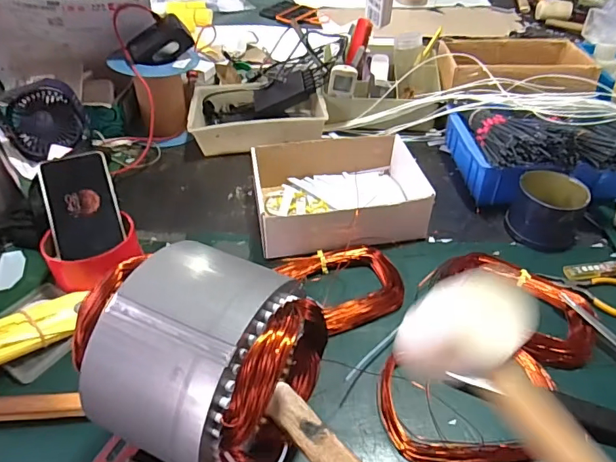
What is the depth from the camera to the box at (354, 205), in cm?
68.2
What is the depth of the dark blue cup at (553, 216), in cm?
66.5
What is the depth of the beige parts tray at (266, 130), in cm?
86.1
